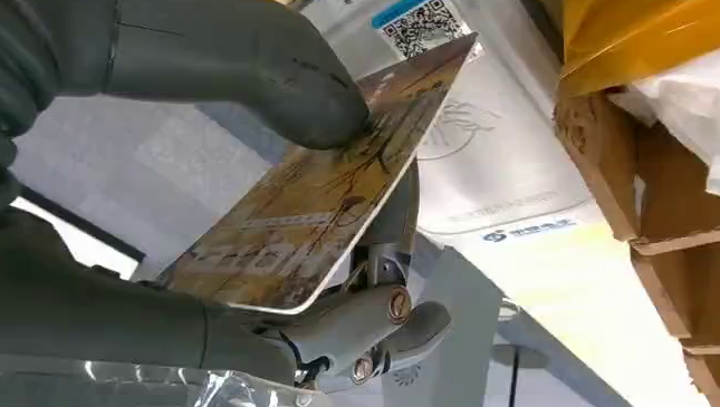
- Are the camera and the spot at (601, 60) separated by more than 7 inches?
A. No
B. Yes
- A
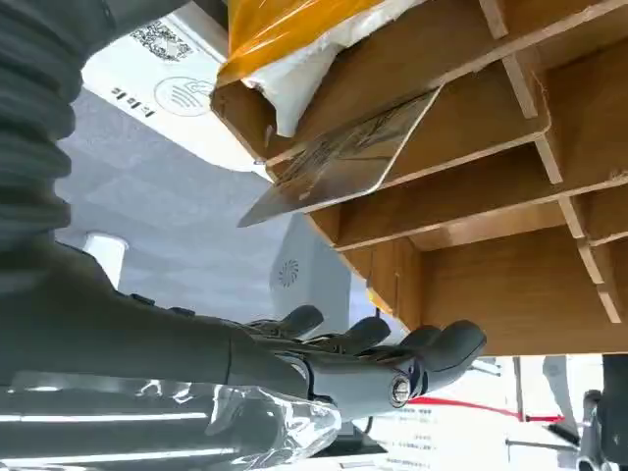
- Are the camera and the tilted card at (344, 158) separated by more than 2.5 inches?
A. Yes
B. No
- A
